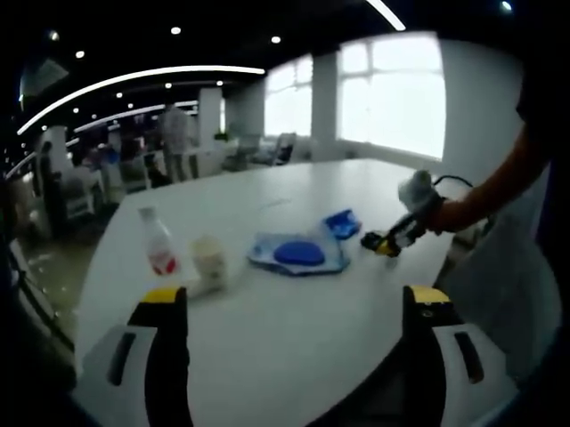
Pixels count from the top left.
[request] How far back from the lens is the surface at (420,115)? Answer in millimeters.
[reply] 1756 mm
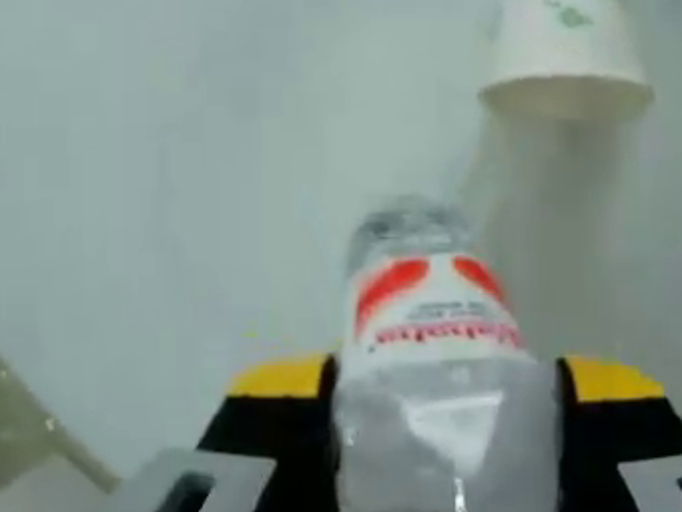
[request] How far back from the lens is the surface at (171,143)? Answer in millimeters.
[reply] 224 mm
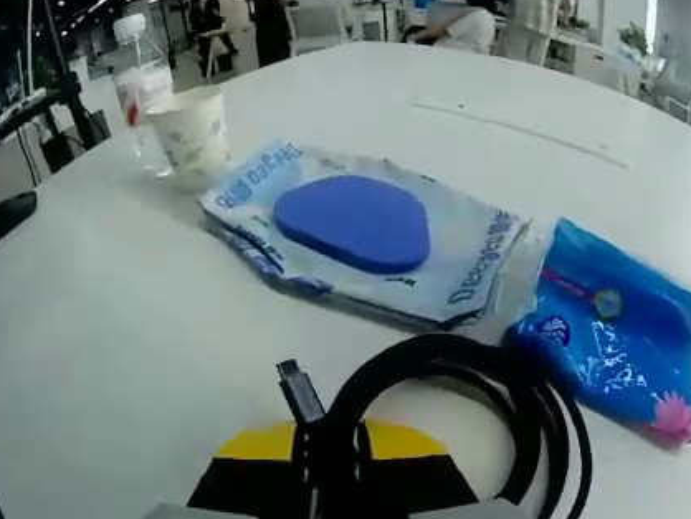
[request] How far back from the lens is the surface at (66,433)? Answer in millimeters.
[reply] 123 mm
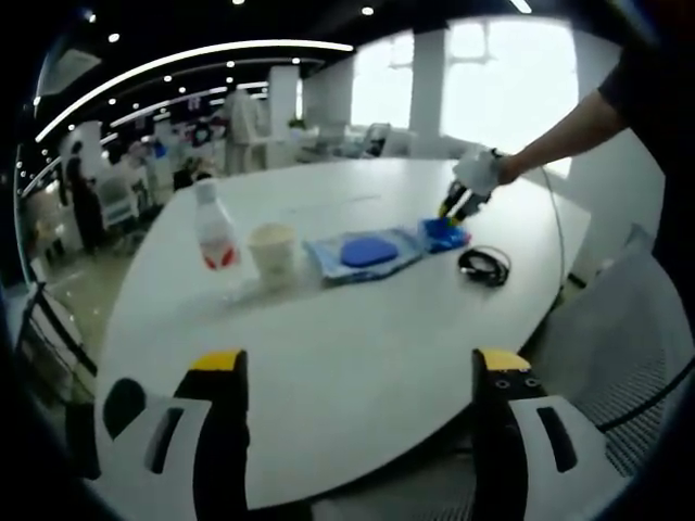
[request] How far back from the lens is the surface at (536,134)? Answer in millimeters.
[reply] 1541 mm
